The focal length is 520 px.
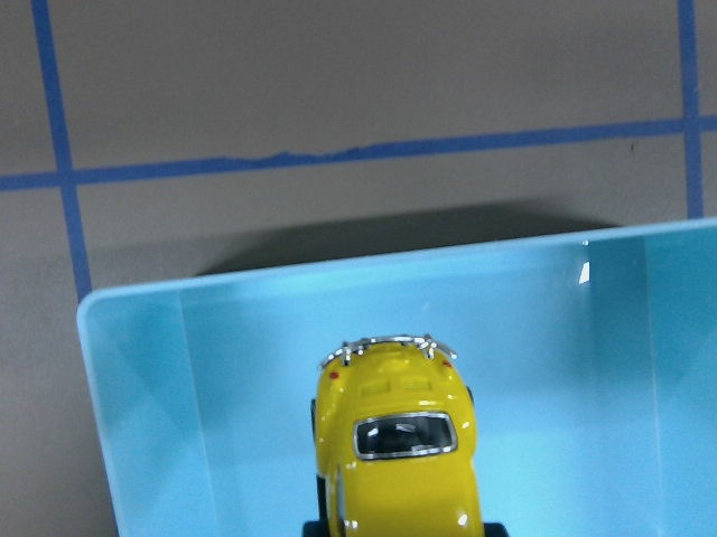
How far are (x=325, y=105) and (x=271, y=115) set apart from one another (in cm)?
3.3

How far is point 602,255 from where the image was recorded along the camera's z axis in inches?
12.69

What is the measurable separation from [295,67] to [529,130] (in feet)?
0.485

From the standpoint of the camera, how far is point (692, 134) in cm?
31.6

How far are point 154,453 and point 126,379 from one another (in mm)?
49

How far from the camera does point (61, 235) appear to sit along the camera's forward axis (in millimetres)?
324

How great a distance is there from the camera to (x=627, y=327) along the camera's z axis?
1.074 feet

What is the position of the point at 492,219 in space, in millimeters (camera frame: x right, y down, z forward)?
(83, -29, 322)

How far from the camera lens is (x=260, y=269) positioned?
32.6 centimetres

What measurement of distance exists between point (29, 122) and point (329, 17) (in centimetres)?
19.5

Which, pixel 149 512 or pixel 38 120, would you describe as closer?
pixel 149 512

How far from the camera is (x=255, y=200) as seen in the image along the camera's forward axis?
1.055 feet

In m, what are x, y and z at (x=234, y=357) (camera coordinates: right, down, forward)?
(-0.079, 0.058, 0.331)

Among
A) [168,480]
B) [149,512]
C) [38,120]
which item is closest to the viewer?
[149,512]

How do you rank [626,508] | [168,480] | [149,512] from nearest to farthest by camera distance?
[149,512] < [168,480] < [626,508]

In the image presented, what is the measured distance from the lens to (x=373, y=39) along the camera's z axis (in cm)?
31.2

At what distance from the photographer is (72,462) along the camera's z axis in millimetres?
340

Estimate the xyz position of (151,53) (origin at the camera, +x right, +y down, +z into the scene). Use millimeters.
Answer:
(-125, -130, 312)

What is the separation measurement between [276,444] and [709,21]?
0.377 m

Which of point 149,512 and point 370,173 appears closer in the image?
point 149,512

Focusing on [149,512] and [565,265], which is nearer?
[149,512]

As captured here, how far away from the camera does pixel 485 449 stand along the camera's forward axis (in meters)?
0.336

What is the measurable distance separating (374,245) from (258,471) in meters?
0.167
